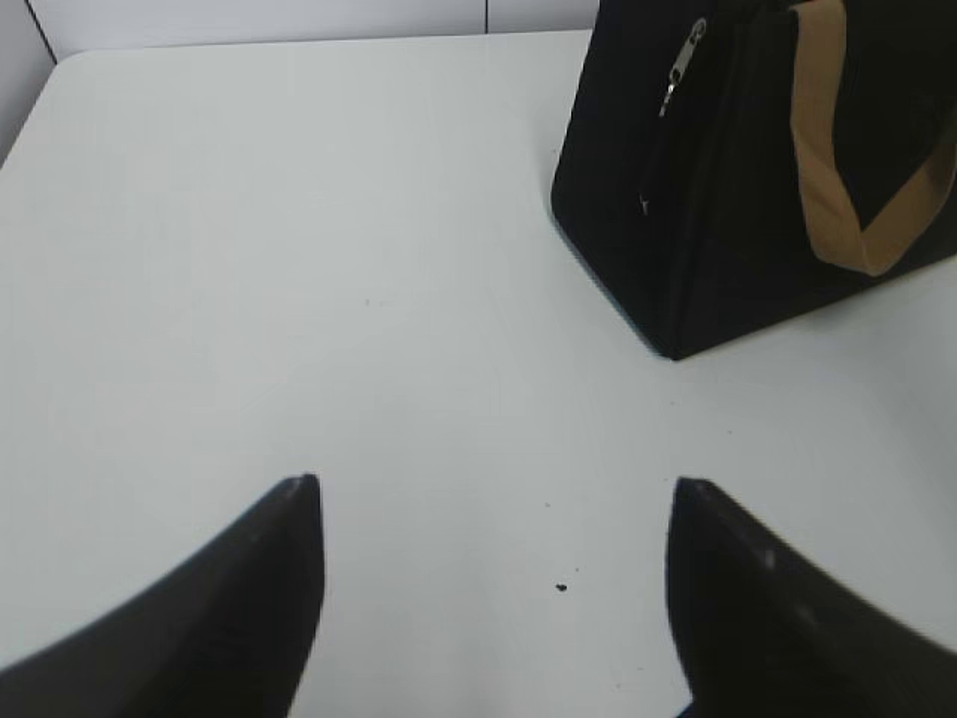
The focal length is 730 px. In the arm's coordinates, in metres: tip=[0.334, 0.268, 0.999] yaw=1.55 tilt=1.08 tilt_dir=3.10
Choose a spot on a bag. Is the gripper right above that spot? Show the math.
Bag: at (718, 193)
Going straight down, the gripper lands: below the picture
Gap right in the picture ≈ 0.110 m
Gap up in the picture ≈ 0.224 m
Picture right, in the arm's axes = (cos(yaw), sin(yaw)) = (cos(1.55), sin(1.55)) = (0.021, 1.000)
Picture up, in the arm's axes = (-sin(yaw), cos(yaw)) = (-1.000, 0.021)
Move = gap right × picture right + gap up × picture up = 0.110 × (0.021, 1.000) + 0.224 × (-1.000, 0.021) = (-0.222, 0.115) m
Goal = tip + move = (0.334, 0.268) + (-0.222, 0.115) = (0.112, 0.383) m
Distance to move = √((-0.222)² + 0.115²) = 0.250 m
Lined up (within 0.02 m)? 0.250 ≥ 0.02, so no
